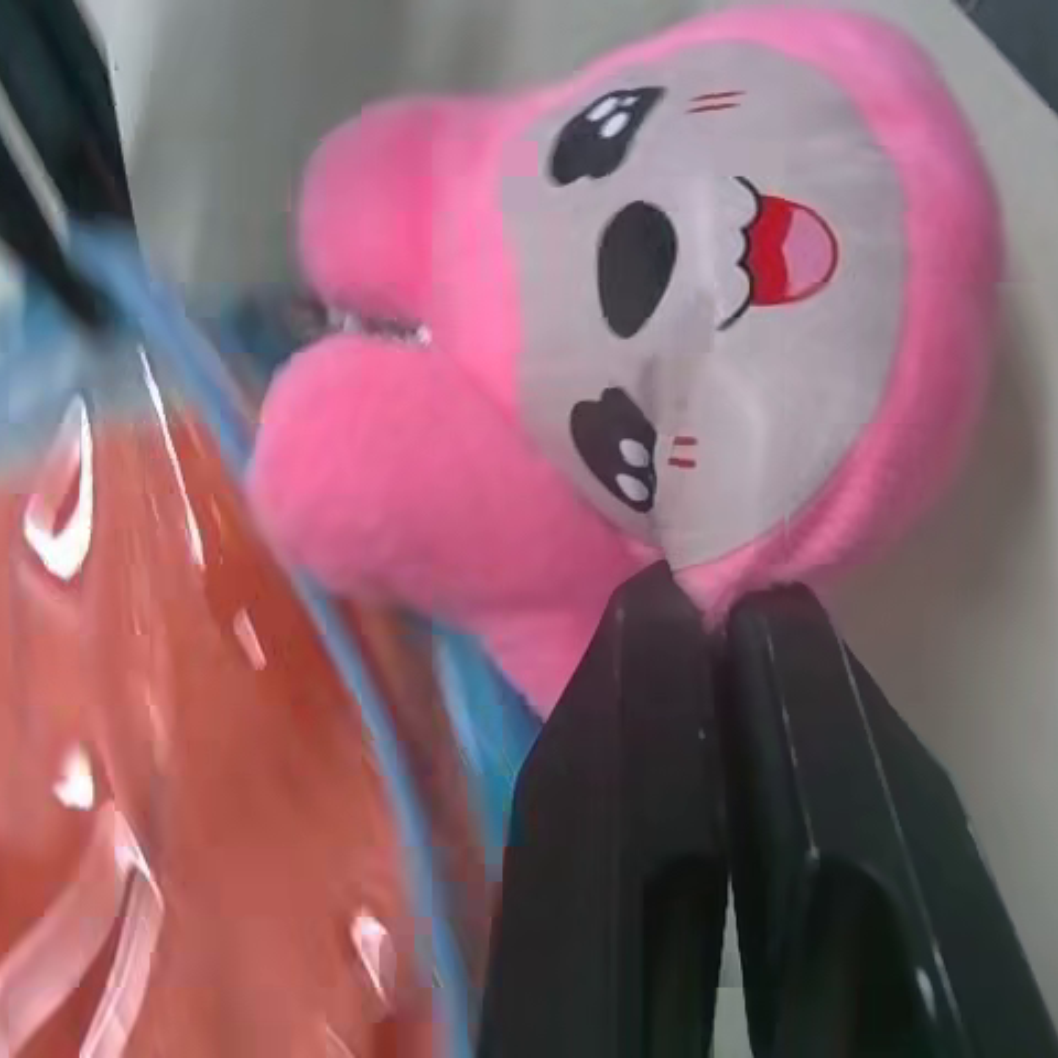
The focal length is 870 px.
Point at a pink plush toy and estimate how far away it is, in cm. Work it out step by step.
Pixel: (699, 265)
Opposite edges: (259, 509), (977, 155)
Size in pixels = √((977 - 259)² + (509 - 155)²) = 801 px
True size ≈ 9.6 cm
Depth = focal length × true size / size in pixels = 870 × 9.6 / 801 = 10.4 cm
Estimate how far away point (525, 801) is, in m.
0.062
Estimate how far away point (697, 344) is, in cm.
9.8
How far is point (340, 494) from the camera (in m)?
0.102
